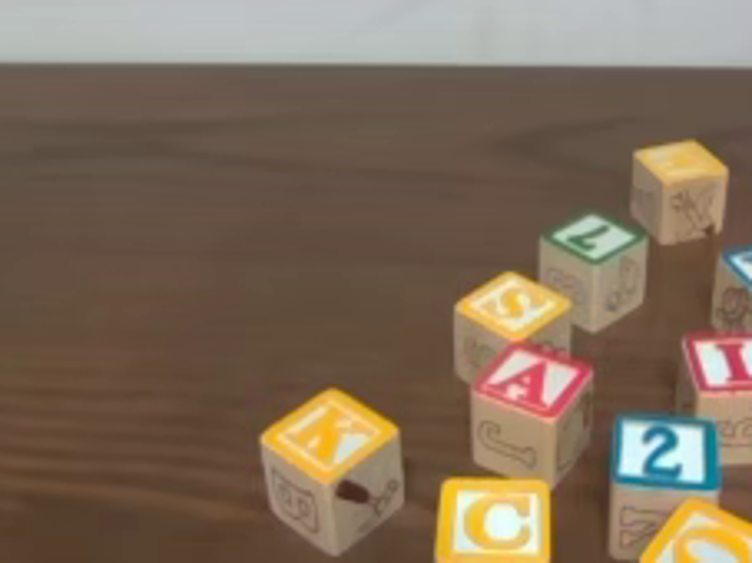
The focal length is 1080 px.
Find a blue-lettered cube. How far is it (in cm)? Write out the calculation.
Location: (667, 448)
Endpoints: (609, 485), (715, 490)
Span in the image = sqrt((715 - 609)**2 + (490 - 485)**2) = 106 px
Real span ~ 2.8 cm
Distance = focal length * real span / span in the image = 1080 * 2.8 / 106 = 28.5 cm
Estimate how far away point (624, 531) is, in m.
0.30
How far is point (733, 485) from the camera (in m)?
0.33
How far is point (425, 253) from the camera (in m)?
0.45
